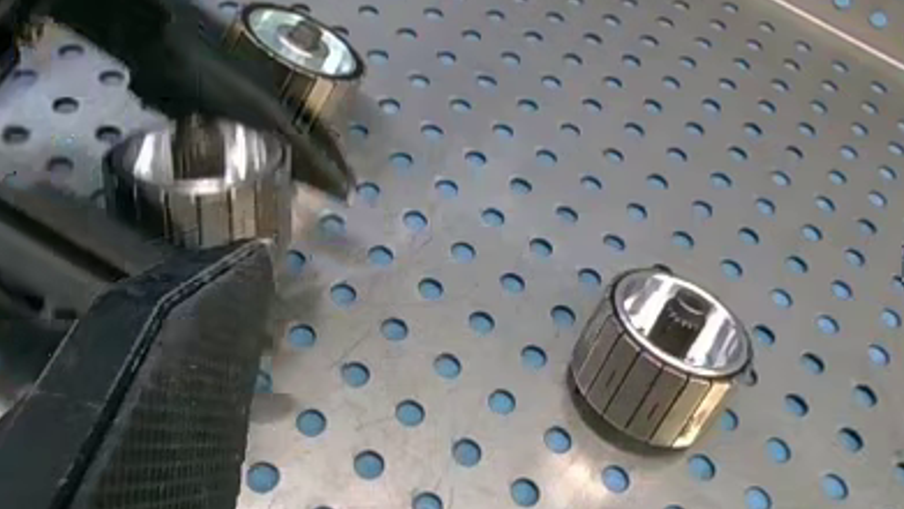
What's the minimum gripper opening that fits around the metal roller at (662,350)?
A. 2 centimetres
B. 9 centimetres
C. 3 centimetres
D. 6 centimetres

C

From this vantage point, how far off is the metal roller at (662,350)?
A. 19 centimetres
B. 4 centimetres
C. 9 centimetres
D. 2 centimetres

A

